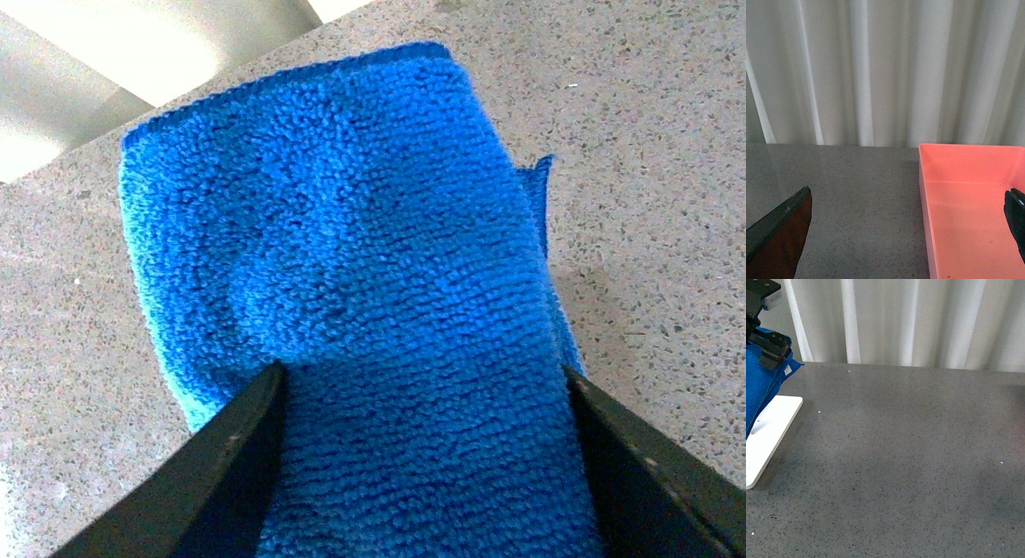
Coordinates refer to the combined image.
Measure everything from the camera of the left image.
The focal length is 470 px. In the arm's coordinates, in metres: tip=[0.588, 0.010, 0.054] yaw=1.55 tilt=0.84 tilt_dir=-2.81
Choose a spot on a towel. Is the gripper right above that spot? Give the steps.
Towel: pixel (348, 291)
Going straight down, the gripper lands at: (413, 382)
Gap right in the picture ≈ -0.007 m
Gap up in the picture ≈ 0.016 m
Picture right, in the arm's axes = (cos(yaw), sin(yaw)) = (cos(1.55), sin(1.55)) = (0.021, 1.000)
Picture up, in the arm's axes = (-sin(yaw), cos(yaw)) = (-1.000, 0.021)
Move = gap right * picture right + gap up * picture up = -0.007 * (0.021, 1.000) + 0.016 * (-1.000, 0.021) = (-0.016, -0.007) m
Target = tip + move = (0.588, 0.010) + (-0.016, -0.007) = (0.572, 0.003) m
Distance to move = sqrt((-0.016)^2 + (-0.007)^2) = 0.017 m
Lined up (within 0.02 m)? 0.017 < 0.02, so yes
